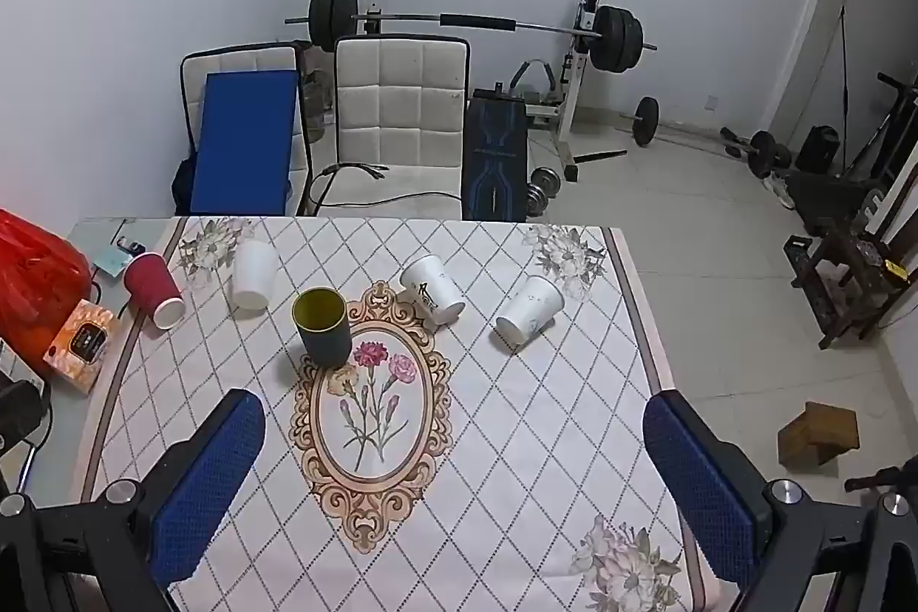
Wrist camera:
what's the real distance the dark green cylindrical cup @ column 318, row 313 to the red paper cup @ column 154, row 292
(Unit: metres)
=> 0.292 metres.
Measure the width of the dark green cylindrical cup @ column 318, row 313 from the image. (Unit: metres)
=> 0.066 metres.
